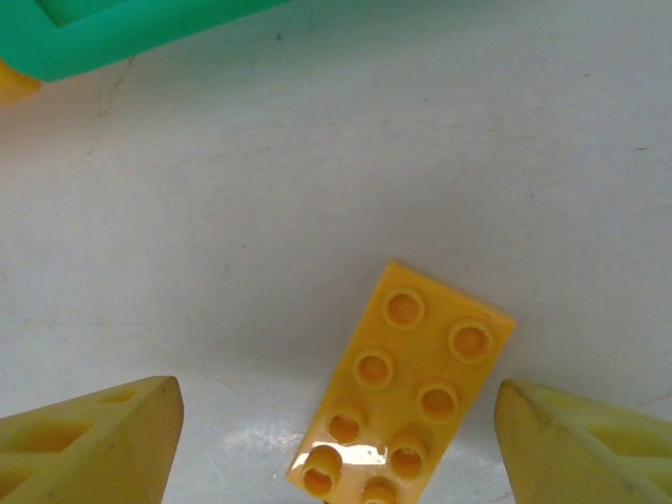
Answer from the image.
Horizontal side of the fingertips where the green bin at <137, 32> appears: left
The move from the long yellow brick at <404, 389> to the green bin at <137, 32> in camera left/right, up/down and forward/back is 5.5 centimetres left, 7.5 centimetres up and 1.8 centimetres back.
